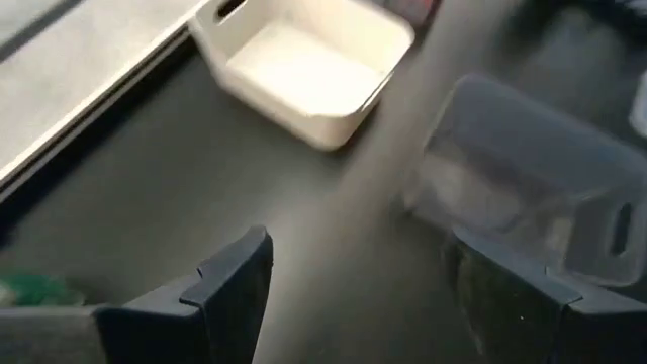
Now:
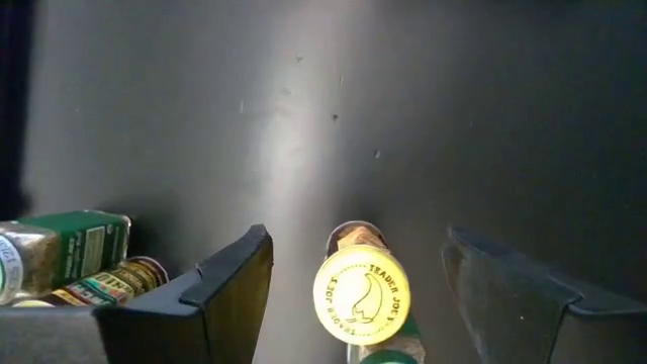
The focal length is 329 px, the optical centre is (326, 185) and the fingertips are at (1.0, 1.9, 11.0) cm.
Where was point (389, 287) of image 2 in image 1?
out of view
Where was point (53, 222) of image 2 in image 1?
[15, 280]
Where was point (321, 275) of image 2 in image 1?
out of view
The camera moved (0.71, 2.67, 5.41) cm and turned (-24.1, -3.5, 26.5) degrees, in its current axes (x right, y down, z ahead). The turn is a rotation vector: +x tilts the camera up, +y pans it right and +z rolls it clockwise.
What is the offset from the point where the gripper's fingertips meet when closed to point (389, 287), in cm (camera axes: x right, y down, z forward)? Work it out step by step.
Match in image 1: out of view, so can't triangulate
Depth ≈ 15.4 cm
Right of the camera = (x − centre x) × depth ÷ focal length = (389 − 326) × 15.4 ÷ 329 = 2.9 cm
Down from the camera = (y − centre y) × depth ÷ focal length = (287 − 185) × 15.4 ÷ 329 = 4.8 cm
From the fingertips = (right, down, depth) − fingertips = (2.9, 4.8, 15.4) − (1.0, 1.9, 11.0) = (1.9, 2.9, 4.4) cm
Between the fingers? no
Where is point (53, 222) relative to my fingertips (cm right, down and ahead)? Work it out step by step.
Match in image 1: (15, 280)
Lens distortion: small
Corrected for the turn = (15, 280) rotated by (24.1, 3.5, -26.5) degrees = (113, 248)
Shift in x = 113 − 53 = 60 px
Pixels from centre = 113 − 326 = -213 px
Depth = (focal length × move right − pixels from centre × move ahead) ÷ shift = (329 × 0.71 − (-213) × 5.41) ÷ 60 = (233.59 − (-1152.33)) ÷ 60 = 1385.92 ÷ 60 = 23.1 cm
Right of the camera ≈ -19.5 cm
Down from the camera ≈ 2.7 cm
From the fingertips = (right, down, depth) − fingertips = (-19.5, 2.7, 23.1) − (1.0, 1.9, 11.0) = (-20.5, 0.8, 12.1) cm
Between the fingers? no
